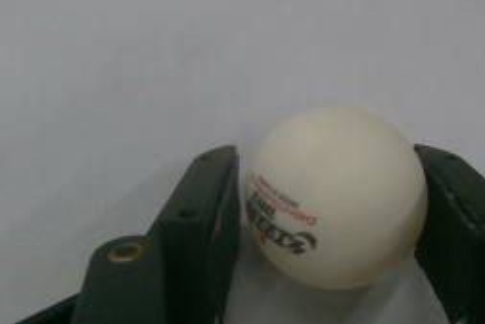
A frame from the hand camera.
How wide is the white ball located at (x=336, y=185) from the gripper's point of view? 3.2 centimetres
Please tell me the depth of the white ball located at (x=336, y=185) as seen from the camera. 6.8 centimetres
